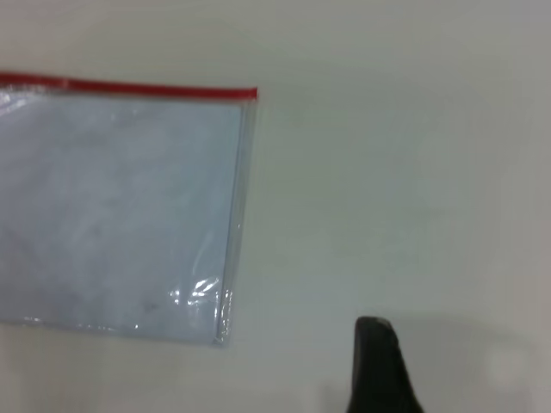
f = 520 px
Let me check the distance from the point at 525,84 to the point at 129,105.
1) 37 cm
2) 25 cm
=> 1
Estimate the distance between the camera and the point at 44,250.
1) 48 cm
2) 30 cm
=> 1
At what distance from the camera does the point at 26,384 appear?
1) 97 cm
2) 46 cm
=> 2
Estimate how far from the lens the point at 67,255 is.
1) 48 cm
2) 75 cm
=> 1
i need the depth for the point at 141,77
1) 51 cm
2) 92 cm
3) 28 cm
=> 1
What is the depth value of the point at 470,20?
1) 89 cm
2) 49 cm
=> 2
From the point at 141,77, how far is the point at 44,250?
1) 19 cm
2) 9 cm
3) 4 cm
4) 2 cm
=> 1
